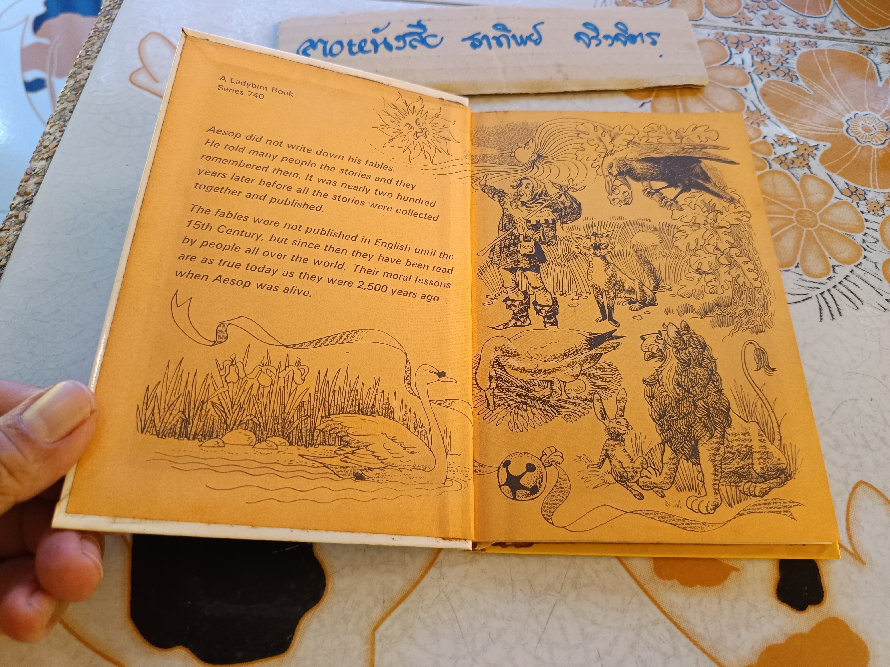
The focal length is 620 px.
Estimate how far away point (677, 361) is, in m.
0.226
